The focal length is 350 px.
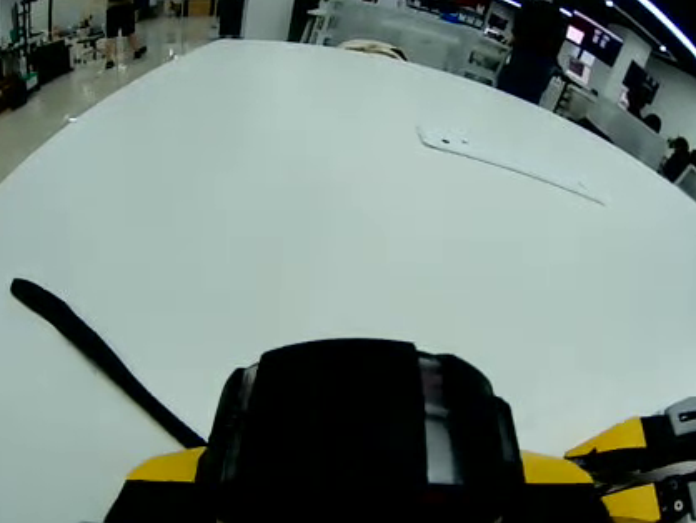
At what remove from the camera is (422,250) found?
0.236m

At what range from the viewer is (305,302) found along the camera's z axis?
0.610 ft

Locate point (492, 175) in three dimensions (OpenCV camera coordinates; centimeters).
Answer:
(15.9, -9.9, 36.3)

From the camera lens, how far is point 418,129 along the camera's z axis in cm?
41.5

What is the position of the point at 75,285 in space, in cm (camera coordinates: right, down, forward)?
(-16.3, 0.9, 16.3)

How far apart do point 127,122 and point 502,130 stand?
1.780 ft

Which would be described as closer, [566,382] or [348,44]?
[566,382]

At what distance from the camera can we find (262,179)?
267 millimetres

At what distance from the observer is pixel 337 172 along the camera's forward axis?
0.293 meters

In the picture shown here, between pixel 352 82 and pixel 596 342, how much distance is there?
1.702 ft

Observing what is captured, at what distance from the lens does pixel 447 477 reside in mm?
55

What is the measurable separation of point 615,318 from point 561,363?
0.328ft

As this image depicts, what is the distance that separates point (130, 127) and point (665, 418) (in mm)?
516

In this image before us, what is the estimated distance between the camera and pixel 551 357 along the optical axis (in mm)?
186

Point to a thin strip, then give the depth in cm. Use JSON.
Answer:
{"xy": [507, 162], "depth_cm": 40.4}

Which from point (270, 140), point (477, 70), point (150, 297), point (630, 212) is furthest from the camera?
point (477, 70)

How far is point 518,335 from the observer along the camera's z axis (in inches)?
7.66

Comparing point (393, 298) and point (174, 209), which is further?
point (174, 209)
